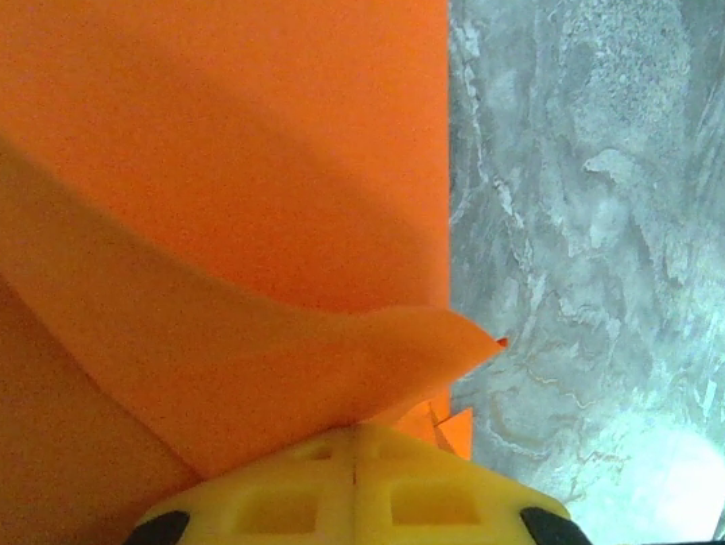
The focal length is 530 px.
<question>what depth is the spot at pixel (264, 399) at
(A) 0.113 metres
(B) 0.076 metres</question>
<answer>(B)</answer>
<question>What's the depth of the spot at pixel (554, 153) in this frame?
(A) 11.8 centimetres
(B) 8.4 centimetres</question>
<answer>(A)</answer>
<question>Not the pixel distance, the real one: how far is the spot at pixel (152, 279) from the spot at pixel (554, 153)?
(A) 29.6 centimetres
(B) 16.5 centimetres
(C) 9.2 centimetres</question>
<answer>(C)</answer>
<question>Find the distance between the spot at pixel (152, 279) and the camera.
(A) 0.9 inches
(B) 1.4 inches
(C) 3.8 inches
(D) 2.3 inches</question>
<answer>(D)</answer>
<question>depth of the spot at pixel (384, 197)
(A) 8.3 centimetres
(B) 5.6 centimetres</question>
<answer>(A)</answer>
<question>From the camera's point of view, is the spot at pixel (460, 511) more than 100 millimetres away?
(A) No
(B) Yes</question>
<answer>(A)</answer>
